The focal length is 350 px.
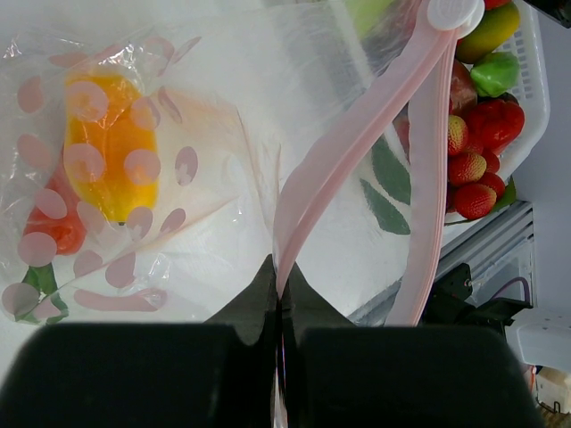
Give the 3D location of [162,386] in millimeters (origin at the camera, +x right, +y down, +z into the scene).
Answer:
(-11, 15, 30)

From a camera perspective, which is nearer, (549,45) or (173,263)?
(173,263)

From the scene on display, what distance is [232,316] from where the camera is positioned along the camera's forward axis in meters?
0.08

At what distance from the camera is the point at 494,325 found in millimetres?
464

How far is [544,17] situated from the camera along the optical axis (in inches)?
20.48

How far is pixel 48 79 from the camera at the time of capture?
0.877 ft

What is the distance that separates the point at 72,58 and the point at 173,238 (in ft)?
0.57

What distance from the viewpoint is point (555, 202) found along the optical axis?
2.115ft

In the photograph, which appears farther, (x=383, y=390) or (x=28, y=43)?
(x=28, y=43)

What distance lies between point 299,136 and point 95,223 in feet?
0.73

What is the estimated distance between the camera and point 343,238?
0.47 meters

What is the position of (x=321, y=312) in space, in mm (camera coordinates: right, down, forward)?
(9, 24, 86)

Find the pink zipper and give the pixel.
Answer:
(339, 152)

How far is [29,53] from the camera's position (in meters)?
0.27

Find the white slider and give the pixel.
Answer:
(455, 11)

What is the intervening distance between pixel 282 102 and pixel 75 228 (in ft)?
0.76

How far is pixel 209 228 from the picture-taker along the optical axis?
36.1cm

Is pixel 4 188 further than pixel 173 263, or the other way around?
pixel 173 263

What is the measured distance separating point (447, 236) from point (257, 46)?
16.80 inches
